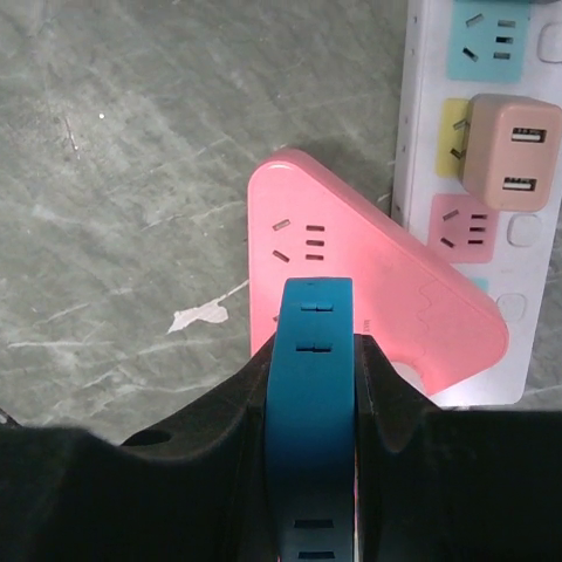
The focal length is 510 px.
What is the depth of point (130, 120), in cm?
23.4
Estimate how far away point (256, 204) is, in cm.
20.8
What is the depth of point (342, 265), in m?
0.21
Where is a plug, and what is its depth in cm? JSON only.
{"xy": [516, 123], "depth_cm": 18.1}
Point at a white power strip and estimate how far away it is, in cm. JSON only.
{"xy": [557, 29], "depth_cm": 21.5}
